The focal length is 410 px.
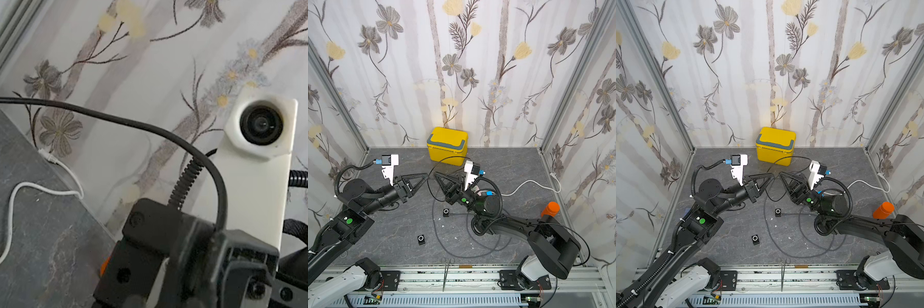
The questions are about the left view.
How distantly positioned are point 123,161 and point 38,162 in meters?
0.18

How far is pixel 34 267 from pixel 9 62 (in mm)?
492

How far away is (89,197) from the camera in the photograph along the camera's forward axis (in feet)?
3.07

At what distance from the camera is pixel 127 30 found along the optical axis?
836mm

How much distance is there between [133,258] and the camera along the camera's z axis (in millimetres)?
197

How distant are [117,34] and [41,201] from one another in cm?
35.0

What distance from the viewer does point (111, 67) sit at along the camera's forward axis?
86.5cm

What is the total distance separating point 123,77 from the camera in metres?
0.86

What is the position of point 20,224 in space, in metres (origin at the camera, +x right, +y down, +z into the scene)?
(-0.216, 0.103, 0.692)

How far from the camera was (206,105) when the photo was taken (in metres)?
0.80

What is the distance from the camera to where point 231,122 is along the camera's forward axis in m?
0.21

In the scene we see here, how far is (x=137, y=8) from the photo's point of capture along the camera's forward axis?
82.1 cm

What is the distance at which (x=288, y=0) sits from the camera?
2.339ft

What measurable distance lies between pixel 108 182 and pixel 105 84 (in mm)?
201

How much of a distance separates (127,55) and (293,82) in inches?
13.34

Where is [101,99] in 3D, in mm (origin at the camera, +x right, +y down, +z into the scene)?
(-113, -116, 885)

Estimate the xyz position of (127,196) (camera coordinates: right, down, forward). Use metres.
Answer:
(-0.056, 0.080, 0.902)
